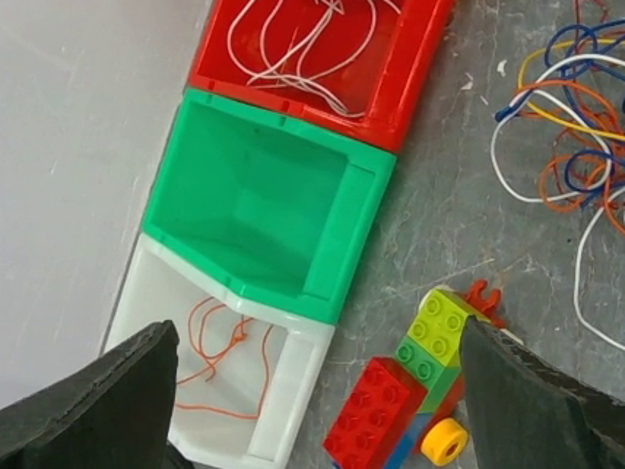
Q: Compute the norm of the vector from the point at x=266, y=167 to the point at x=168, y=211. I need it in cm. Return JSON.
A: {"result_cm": 8.9}
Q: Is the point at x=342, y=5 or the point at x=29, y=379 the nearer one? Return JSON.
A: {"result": "point at x=342, y=5"}
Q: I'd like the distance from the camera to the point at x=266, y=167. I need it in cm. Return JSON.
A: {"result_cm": 53.5}
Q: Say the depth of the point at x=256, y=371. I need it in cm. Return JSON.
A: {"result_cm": 50.7}
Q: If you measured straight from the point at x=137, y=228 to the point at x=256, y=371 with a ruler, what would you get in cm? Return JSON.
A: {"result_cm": 24.8}
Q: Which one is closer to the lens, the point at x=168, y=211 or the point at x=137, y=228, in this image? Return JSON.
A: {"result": "point at x=168, y=211"}
